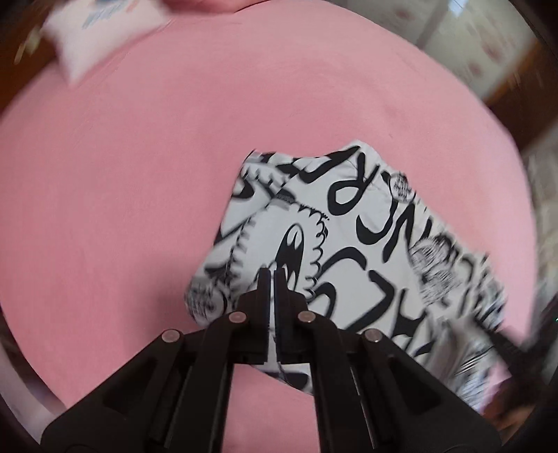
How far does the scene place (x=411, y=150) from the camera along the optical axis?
380mm

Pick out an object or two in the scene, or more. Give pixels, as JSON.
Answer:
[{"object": "black-and-white printed garment", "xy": [352, 244]}, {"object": "pink bedspread", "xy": [122, 209]}, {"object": "white cushion", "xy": [101, 45]}]

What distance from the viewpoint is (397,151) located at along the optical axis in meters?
0.369
